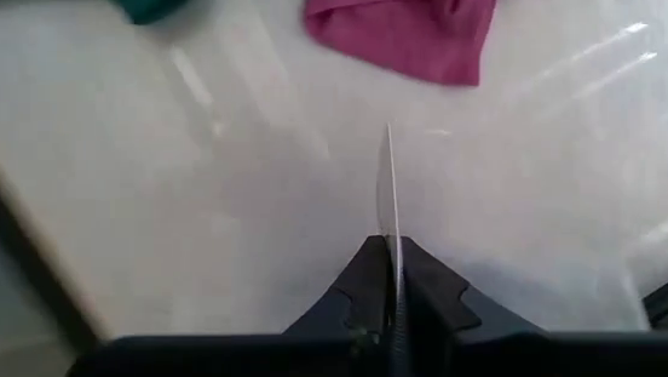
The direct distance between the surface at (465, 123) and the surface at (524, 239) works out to 10.3 cm.
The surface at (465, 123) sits 27.9 cm from the camera.
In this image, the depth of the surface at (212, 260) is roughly 26.3 cm.
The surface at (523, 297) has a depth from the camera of 30.3 cm.
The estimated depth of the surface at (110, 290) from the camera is 25.5 cm.
